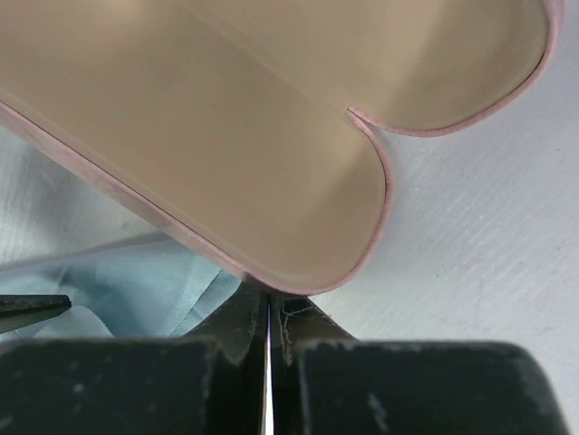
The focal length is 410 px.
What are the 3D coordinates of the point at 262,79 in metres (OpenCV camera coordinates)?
(-0.008, -0.040, 0.116)

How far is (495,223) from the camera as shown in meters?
0.135

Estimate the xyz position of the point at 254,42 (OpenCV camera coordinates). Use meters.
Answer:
(-0.010, -0.050, 0.114)

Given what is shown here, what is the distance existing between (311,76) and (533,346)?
0.413 feet

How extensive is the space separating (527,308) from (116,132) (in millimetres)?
145

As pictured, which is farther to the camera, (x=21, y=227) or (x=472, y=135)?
(x=21, y=227)

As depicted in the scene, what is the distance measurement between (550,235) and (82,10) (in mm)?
157

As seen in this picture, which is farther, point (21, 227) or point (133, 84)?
point (21, 227)

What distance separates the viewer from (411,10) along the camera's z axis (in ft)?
0.348

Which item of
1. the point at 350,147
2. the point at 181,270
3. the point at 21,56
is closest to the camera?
the point at 21,56

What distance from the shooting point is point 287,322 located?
8.7cm

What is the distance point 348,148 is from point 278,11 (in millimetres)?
42

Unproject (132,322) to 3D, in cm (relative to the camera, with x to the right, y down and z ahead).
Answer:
(-6.4, 4.2, 16.1)

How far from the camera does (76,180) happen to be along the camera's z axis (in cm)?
14.7

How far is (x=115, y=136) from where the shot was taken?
9.4cm

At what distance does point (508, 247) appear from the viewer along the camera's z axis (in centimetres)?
13.8

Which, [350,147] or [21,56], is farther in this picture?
[350,147]

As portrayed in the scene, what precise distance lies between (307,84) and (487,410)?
0.101 metres

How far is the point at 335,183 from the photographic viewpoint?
0.114 m

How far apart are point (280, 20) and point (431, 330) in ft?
0.391

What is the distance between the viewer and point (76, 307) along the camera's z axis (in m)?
0.158

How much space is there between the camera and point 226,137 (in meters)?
0.110

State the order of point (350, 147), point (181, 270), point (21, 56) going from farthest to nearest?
1. point (181, 270)
2. point (350, 147)
3. point (21, 56)
